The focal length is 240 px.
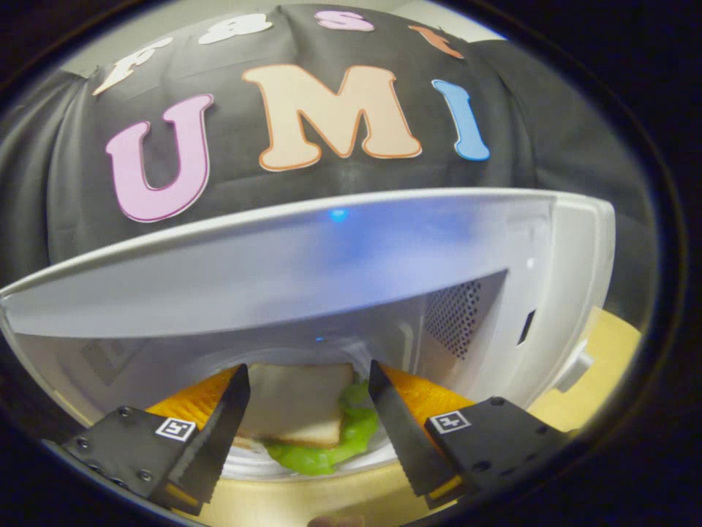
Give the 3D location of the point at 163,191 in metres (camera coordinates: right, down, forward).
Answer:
(-0.363, -0.171, 0.329)

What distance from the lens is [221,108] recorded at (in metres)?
0.32

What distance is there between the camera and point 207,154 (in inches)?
13.52

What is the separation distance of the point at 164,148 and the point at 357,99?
0.43 metres

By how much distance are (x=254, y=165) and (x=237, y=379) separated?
1.362 feet

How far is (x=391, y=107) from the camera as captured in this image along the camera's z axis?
41.9 cm

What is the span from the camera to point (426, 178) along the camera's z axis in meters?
0.49

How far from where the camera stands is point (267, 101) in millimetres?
346

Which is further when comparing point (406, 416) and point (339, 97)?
point (339, 97)

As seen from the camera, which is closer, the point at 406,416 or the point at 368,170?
the point at 406,416

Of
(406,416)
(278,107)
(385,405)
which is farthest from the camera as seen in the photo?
(278,107)

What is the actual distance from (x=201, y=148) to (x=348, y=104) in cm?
32.7

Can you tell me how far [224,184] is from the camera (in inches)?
14.63

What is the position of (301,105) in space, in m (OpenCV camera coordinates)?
(-0.080, -0.375, 0.369)

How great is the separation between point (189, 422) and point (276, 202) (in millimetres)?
421

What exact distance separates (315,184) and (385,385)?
40.5 cm

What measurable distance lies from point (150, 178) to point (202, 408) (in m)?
0.50

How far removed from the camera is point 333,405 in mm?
167

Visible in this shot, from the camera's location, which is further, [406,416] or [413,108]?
[413,108]

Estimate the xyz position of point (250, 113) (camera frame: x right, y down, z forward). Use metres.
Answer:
(-0.182, -0.353, 0.345)

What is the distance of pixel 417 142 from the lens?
459 millimetres

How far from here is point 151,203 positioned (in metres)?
0.32

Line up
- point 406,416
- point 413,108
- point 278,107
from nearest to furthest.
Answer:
point 406,416
point 278,107
point 413,108
